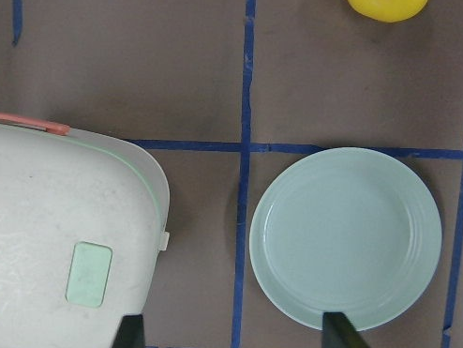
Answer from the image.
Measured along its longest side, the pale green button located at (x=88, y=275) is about 5 centimetres.
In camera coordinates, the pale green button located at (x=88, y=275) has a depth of 30 centimetres.
